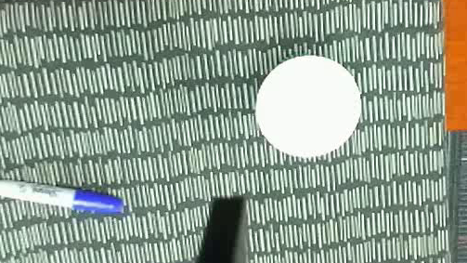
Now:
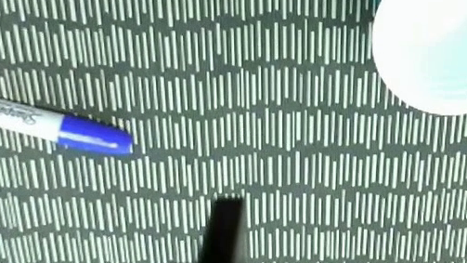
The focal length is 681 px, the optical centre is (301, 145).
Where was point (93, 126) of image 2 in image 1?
[95, 195]
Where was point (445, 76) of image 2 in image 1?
[306, 133]
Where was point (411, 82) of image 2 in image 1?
[286, 139]
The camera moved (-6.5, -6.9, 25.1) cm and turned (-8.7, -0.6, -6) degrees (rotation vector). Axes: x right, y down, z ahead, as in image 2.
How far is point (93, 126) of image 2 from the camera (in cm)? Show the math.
Same point in image 1: (95, 195)
Lens distortion: small
Corrected for the turn = (95, 195) rotated by (8.7, 0.6, 6) degrees = (104, 70)
Parallax in y = 70 - 126 = -56 px
Pixels from centre = 70 - 145 = -75 px
Depth = (focal length · move down - pixels from centre · move ahead) / parallax = (681 · (-6.9) - (-75) · 25.1) / (-56) = (-4698.9 - (-1882.5)) / (-56) = -2816.4 / (-56) = 50.3 cm
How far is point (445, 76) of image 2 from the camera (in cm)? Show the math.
Same point in image 1: (306, 133)
Lens distortion: small
Corrected for the turn = (306, 133) rotated by (8.7, 0.6, 6) degrees = (320, 30)
Parallax in x = 320 - 445 = -125 px
Pixels from centre = 320 - 301 = 19 px
Depth = (focal length · move right - pixels from centre · move ahead) / parallax = (681 · (-6.5) - 19 · 25.1) / (-125) = (-4426.5 - 476.9) / (-125) = -4903.4 / (-125) = 39.2 cm
